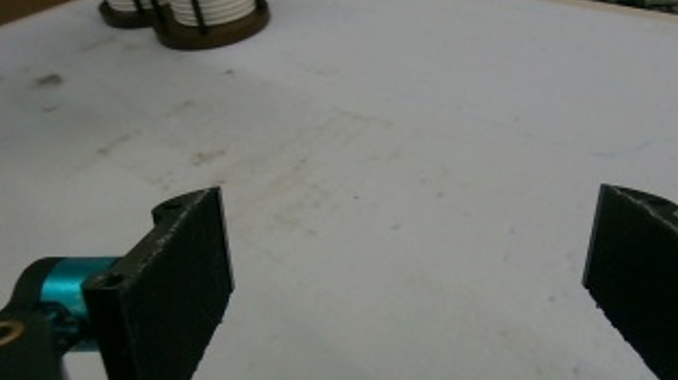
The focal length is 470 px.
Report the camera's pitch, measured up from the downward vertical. 51°
